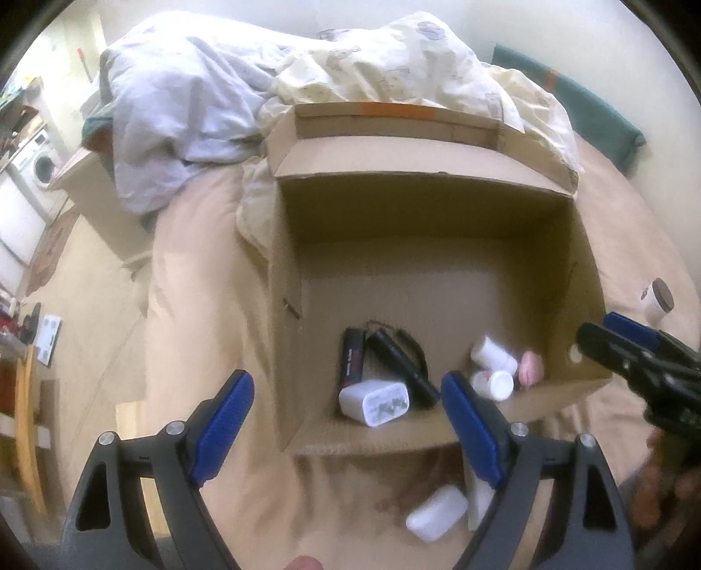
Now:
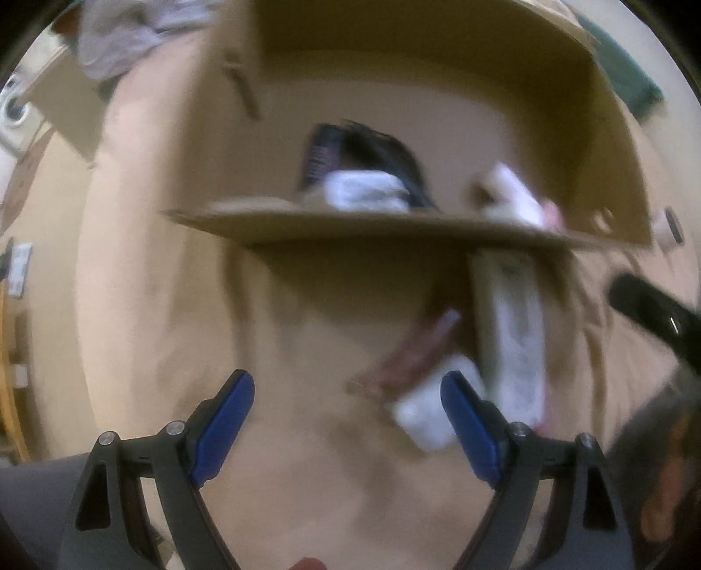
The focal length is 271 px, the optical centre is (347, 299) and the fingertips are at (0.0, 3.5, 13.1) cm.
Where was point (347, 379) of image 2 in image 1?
[375, 502]
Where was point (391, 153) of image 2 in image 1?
[401, 349]
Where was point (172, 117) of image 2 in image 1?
[224, 292]
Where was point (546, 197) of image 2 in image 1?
[528, 346]
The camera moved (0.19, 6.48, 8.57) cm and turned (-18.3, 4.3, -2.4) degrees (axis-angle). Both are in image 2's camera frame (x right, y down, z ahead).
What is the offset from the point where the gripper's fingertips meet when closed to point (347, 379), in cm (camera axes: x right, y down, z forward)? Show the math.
In image 1: (375, 502)
Lens distortion: too large to triangulate
Depth by eye ≈ 14.7 cm
Right of the camera ≈ 0.0 cm
Down from the camera ≈ 4.5 cm
From the fingertips = (right, down, depth) - fingertips = (0.0, 4.5, 14.7) - (0.0, 3.5, 13.1) = (0.0, 1.0, 1.6) cm
Is that point where the fingertips would close? maybe
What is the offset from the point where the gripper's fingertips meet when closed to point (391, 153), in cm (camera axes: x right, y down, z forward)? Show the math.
In image 1: (401, 349)
Lens distortion: too large to triangulate
Depth by eye ≈ 15.4 cm
Right of the camera ≈ 2.8 cm
Down from the camera ≈ -9.4 cm
From the fingertips = (right, down, depth) - fingertips = (2.8, -9.4, 15.4) - (0.0, 3.5, 13.1) = (2.8, -12.9, 2.3) cm
Is that point where the fingertips would close? no
